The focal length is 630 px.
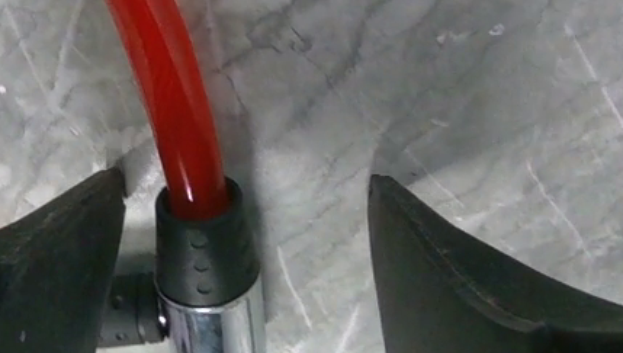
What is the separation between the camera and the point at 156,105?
0.127m

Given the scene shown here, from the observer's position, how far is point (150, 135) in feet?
0.470

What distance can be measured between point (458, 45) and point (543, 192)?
0.156 ft

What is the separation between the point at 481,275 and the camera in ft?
0.292

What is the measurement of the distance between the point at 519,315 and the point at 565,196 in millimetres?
97

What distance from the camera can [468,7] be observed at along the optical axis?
0.424 ft

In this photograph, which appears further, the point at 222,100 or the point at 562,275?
the point at 562,275

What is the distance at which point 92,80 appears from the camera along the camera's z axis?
0.134 meters

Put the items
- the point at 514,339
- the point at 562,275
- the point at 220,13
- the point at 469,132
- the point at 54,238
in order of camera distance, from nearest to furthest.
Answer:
the point at 514,339
the point at 54,238
the point at 220,13
the point at 469,132
the point at 562,275

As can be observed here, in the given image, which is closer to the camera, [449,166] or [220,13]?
[220,13]

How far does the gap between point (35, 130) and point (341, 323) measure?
0.098m

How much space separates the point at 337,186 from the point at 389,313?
0.038 meters

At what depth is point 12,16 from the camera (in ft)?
0.407

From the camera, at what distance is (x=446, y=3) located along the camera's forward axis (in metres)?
0.129

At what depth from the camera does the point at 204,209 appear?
0.136 meters

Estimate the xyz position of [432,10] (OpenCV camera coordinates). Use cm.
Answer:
(2.5, -3.4, 12.9)

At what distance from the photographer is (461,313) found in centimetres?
8.0

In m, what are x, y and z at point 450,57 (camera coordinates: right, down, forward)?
(0.030, -0.026, 0.136)

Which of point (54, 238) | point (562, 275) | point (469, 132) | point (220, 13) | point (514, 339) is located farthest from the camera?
point (562, 275)

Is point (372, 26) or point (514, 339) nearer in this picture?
point (514, 339)

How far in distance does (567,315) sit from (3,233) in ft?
0.275

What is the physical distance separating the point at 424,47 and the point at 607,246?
3.08 inches

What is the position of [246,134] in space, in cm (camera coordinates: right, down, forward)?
(-1.5, -1.0, 14.4)
